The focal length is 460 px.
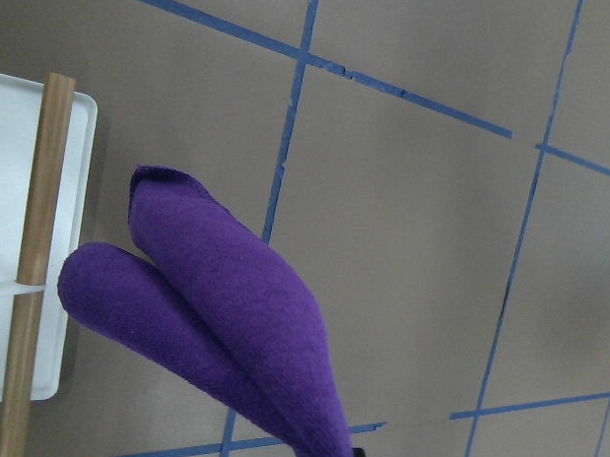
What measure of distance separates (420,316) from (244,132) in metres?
0.33

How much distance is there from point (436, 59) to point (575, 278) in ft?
1.51

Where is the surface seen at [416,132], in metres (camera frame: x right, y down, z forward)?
(0.128, -0.110, 0.526)

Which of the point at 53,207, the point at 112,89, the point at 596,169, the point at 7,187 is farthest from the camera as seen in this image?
the point at 596,169

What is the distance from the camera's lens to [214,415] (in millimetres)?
464

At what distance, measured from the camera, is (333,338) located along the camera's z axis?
0.52 meters

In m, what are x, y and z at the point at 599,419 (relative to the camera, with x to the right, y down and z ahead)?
(0.573, 0.371, 0.886)

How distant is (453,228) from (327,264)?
19.1 cm

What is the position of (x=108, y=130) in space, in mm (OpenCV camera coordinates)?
(-158, -79, 368)

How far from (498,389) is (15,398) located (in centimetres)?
64.6

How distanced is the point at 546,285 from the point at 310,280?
0.43 meters

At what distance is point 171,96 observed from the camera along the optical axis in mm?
387

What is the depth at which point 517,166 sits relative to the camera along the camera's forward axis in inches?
24.63

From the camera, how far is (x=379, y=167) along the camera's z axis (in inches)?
20.08

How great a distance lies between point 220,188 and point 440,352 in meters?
0.39

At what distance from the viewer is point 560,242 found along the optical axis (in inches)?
27.85

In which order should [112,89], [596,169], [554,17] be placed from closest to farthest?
1. [112,89]
2. [554,17]
3. [596,169]

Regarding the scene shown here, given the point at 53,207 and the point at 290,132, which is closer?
the point at 53,207

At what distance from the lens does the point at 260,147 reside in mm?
435

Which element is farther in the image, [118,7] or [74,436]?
[74,436]

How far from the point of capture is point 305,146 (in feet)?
1.50

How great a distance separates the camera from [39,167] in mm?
260

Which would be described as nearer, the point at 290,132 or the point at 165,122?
the point at 165,122
